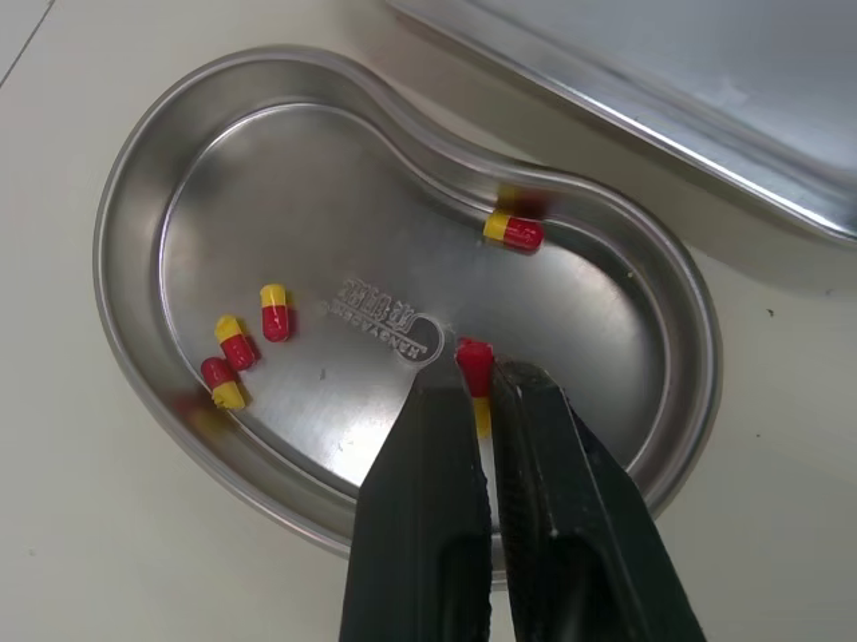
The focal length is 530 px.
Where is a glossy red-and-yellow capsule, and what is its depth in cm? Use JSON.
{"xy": [236, 347], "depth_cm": 15.9}
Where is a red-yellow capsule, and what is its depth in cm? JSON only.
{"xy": [275, 308], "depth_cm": 16.0}
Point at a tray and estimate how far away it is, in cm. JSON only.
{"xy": [281, 166], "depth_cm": 16.8}
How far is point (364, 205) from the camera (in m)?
0.163
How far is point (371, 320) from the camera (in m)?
0.159
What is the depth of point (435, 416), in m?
0.072
